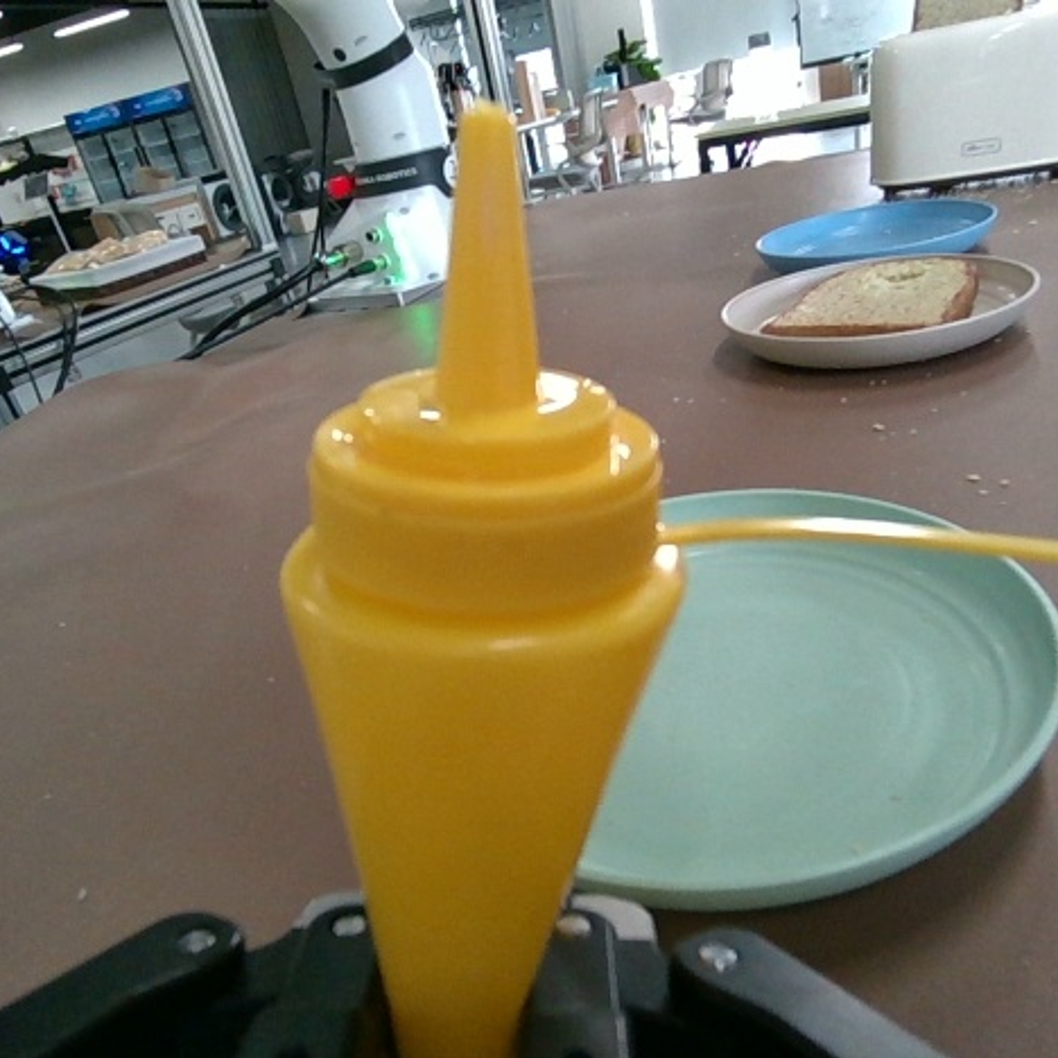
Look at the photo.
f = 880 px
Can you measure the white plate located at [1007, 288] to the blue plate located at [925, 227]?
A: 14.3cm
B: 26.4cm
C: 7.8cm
B
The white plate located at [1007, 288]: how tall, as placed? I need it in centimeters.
2.6cm
